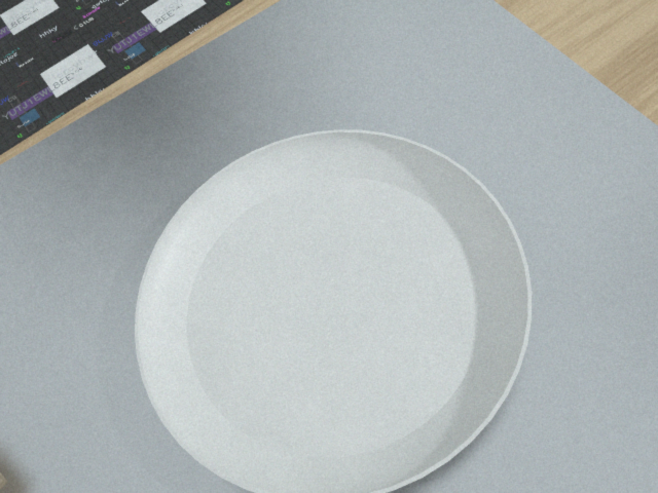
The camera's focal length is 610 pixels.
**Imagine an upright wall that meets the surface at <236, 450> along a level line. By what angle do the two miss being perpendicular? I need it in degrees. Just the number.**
31

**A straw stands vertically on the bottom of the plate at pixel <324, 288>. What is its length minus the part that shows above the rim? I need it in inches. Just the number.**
0.6

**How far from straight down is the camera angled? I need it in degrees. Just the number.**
29

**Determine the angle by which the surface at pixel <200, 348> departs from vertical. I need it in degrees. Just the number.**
90

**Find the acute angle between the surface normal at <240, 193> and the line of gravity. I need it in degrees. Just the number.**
32

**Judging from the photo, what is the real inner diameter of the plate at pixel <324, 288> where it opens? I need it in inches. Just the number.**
6.8

